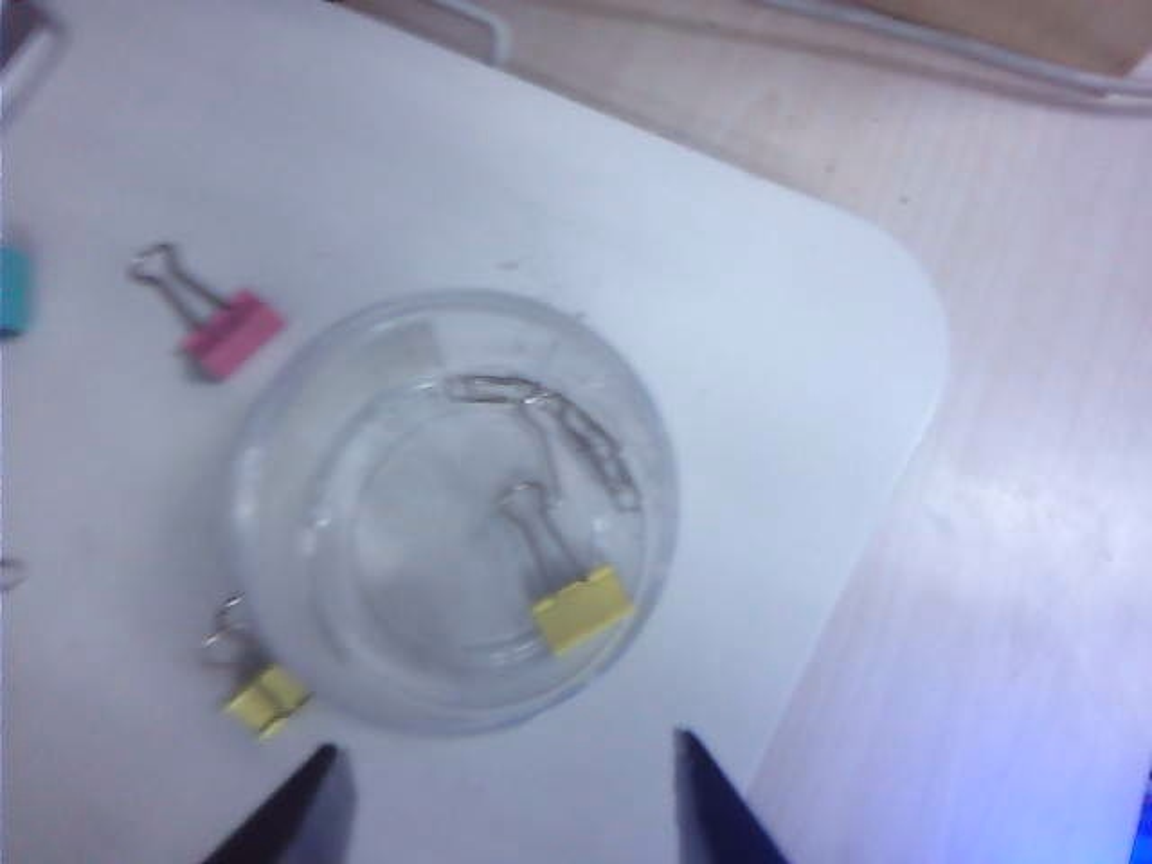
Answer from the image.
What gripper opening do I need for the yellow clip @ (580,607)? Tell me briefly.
To grasp the yellow clip @ (580,607), the gripper must open about 15 mm.
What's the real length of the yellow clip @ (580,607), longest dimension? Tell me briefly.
At full length, the yellow clip @ (580,607) measures close to 27 mm.
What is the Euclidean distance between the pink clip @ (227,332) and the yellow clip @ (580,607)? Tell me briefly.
Taking depth into account, the pink clip @ (227,332) and the yellow clip @ (580,607) are 131 mm apart.
